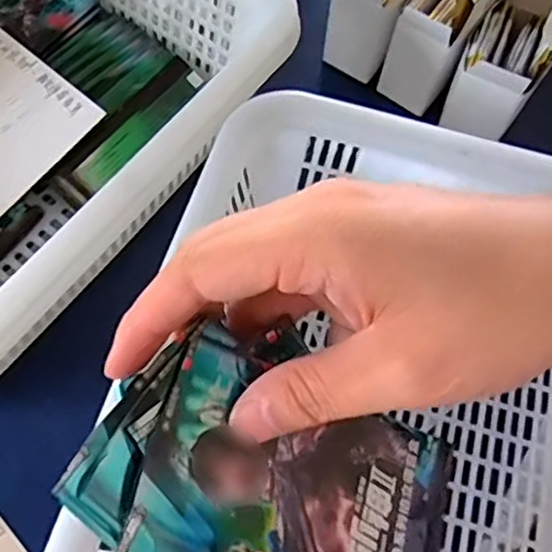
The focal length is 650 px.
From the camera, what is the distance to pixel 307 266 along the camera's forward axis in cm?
18.8

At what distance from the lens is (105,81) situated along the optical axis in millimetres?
447

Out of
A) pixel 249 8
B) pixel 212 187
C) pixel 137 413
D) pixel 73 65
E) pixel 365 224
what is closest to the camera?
pixel 365 224

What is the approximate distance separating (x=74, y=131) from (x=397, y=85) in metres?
0.237

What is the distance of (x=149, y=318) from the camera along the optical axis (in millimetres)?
210

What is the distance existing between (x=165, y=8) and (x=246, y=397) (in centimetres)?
33.3

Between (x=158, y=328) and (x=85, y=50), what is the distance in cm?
31.8

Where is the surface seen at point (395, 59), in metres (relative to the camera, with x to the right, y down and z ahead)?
(0.087, -0.157, 0.462)

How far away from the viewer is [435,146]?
0.353 meters

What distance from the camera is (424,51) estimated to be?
43.7 cm

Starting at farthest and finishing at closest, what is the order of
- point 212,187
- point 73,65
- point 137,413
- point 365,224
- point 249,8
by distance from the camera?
1. point 73,65
2. point 249,8
3. point 212,187
4. point 137,413
5. point 365,224

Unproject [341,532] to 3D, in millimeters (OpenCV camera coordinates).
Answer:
(23, 89, 232)

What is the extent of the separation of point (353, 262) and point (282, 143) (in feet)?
0.653

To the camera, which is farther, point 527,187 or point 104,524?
point 527,187

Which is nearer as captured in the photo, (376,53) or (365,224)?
(365,224)

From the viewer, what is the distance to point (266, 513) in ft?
0.720

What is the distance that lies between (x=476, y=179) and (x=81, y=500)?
0.261 m

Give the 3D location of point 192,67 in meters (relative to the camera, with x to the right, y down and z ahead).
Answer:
(-0.061, -0.152, 0.462)

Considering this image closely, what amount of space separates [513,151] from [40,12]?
345 mm

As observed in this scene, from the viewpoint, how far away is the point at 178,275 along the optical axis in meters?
0.203

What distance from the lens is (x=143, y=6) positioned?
1.503 ft

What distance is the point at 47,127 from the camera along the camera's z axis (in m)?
0.424
